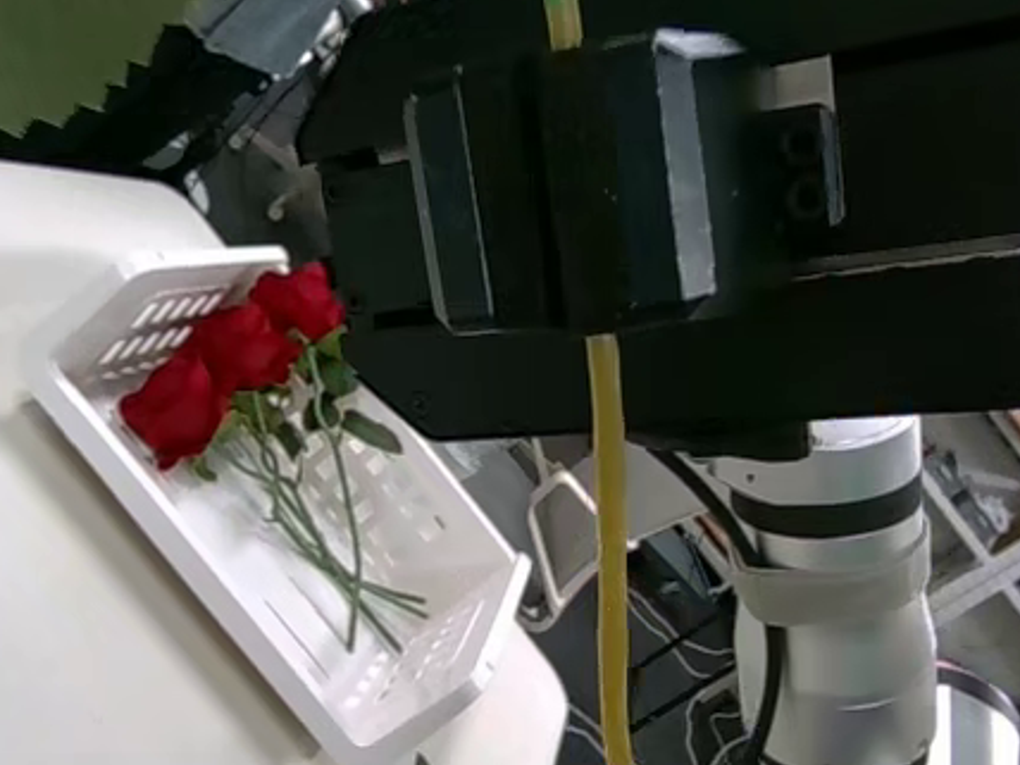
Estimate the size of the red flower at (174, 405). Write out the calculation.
True span ≈ 6.4 cm
Edge pixels: (151, 376), (207, 447)
Span in the image = √((207 - 151)² + (447 - 376)²) = 90 px
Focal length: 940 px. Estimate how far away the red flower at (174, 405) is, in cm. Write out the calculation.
Depth = focal length · true span / span in the image = 940 · 6.4 / 90 = 66.8 cm
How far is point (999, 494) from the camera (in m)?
3.659
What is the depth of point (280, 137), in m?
3.960
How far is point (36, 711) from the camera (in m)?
0.475
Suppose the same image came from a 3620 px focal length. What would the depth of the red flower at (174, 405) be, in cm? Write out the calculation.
Depth = focal length · true span / span in the image = 3620 · 6.4 / 90 = 257.4 cm
